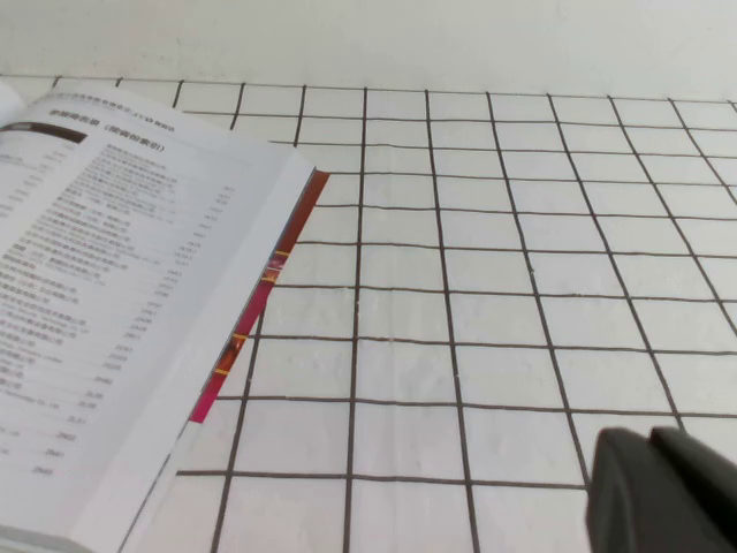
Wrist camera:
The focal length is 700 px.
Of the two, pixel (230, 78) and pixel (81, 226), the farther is pixel (230, 78).
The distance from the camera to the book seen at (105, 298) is 338 mm.
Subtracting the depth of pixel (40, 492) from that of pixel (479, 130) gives 263 mm.
